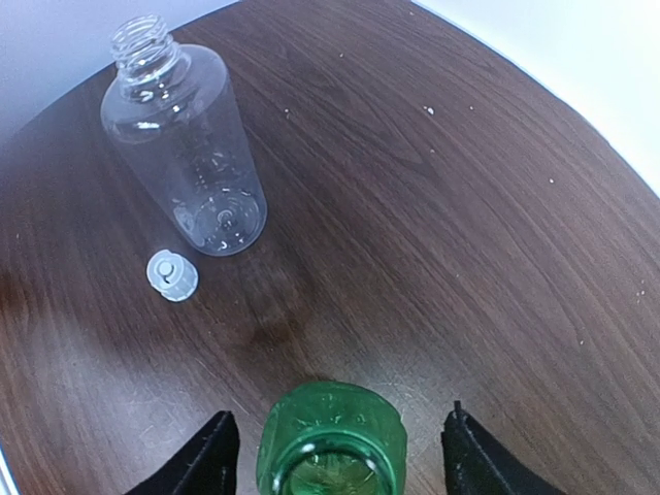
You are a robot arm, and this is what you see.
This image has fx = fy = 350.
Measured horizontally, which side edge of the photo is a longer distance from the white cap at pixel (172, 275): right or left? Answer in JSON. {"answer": "right"}
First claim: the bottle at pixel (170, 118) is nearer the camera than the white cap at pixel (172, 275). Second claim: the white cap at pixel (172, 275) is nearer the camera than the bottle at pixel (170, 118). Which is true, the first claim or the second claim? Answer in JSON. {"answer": "the first claim"}
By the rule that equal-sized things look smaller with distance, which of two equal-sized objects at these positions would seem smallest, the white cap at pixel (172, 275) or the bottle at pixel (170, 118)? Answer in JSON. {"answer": "the white cap"}
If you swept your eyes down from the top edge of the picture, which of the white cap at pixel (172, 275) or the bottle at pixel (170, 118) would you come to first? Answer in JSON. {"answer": "the bottle"}
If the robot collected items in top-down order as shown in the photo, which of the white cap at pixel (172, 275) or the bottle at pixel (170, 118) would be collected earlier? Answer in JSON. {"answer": "the bottle"}
